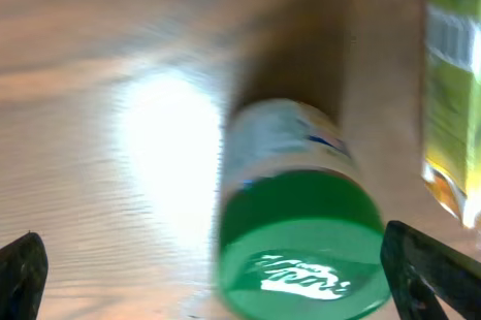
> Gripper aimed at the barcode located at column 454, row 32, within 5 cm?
No.
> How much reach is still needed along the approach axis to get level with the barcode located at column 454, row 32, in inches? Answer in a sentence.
The approach depth from the fingertips to the barcode located at column 454, row 32 is about 2.4 in.
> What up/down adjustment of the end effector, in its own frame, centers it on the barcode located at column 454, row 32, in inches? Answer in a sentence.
The up/down move of the end effector in its own frame that lines it up with the barcode located at column 454, row 32 is 2.1 in up.
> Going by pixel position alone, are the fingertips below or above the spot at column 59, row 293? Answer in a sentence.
The fingertips appear above the spot at column 59, row 293 in the image.
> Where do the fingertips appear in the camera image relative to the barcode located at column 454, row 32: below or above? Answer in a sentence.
In the camera image, the fingertips are below the barcode located at column 454, row 32.
